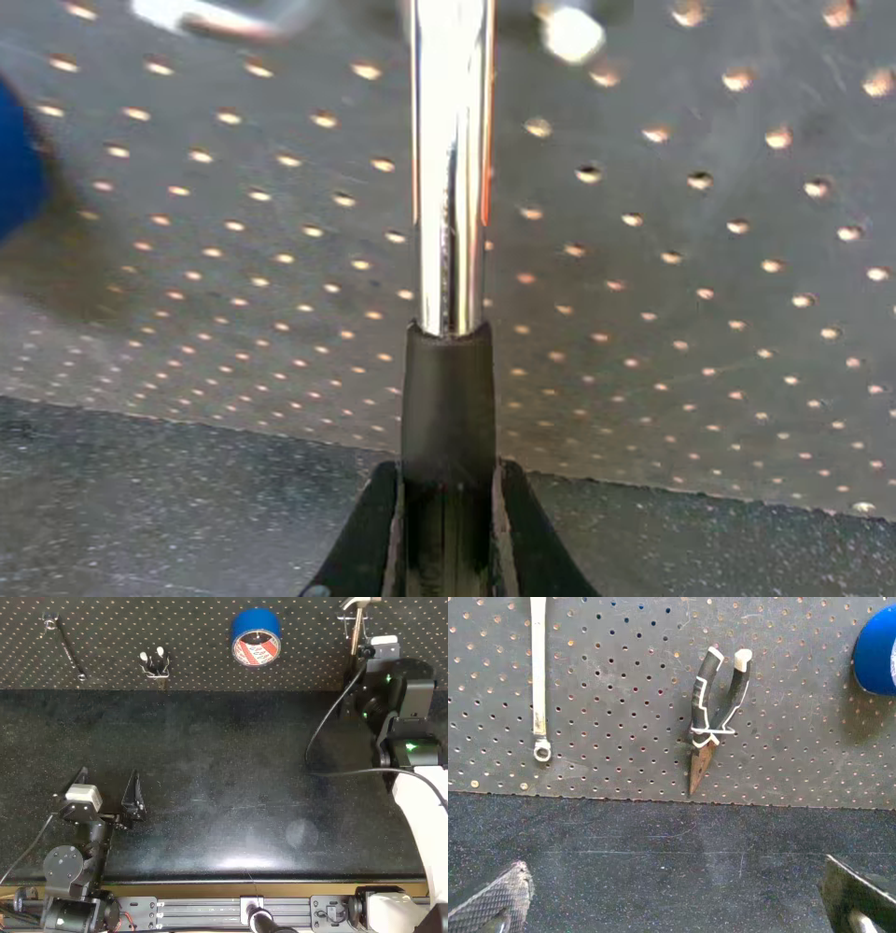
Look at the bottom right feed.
the wrench at (541, 677) distance from the pliers at (699, 711): 0.16 metres.
farther target (the wrench at (541, 677), the surface at (865, 890)): The wrench at (541, 677).
camera-to-pliers at (699, 711) distance: 0.29 metres.
viewer distance to the surface at (706, 648): 0.31 metres.
the surface at (761, 639)/the surface at (628, 806) farther from lens: The surface at (628, 806).
